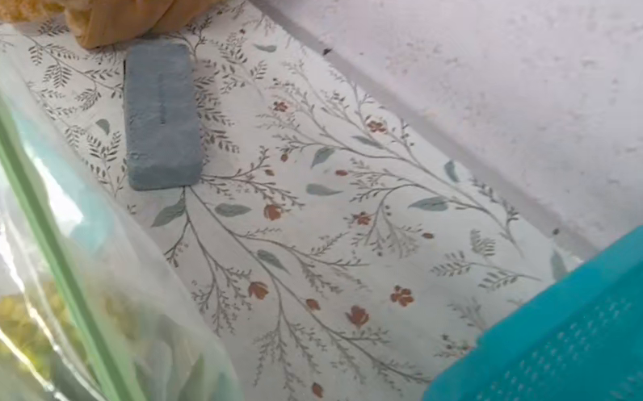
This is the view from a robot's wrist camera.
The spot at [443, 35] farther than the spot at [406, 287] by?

4.0 inches

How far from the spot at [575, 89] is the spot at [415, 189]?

5.4 inches

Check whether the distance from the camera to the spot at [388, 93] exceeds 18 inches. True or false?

true

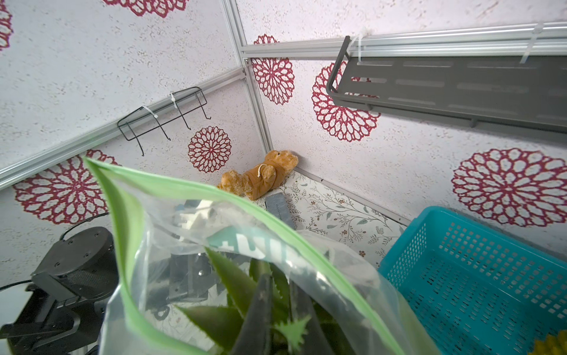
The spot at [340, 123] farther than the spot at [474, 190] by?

6.3 inches

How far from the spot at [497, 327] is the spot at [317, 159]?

22.1 inches

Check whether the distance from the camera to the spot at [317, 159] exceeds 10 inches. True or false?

true

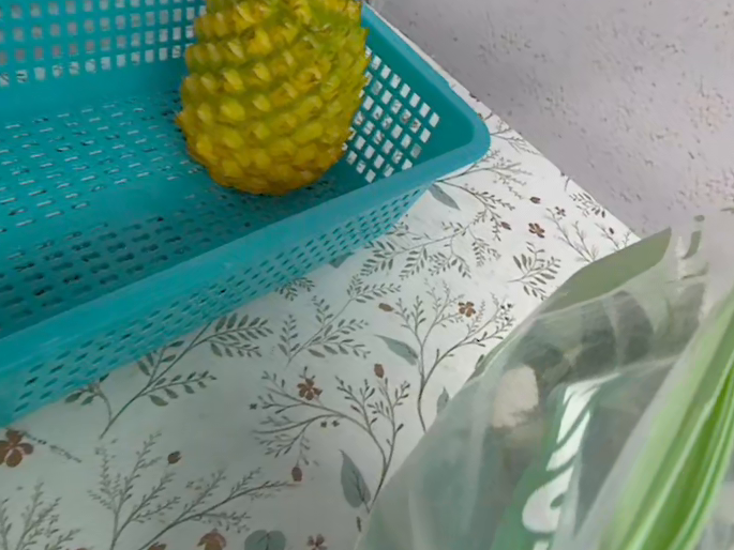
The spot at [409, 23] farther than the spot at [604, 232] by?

8.1 inches

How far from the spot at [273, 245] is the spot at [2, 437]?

5.6 inches

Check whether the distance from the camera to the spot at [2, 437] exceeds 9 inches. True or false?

true

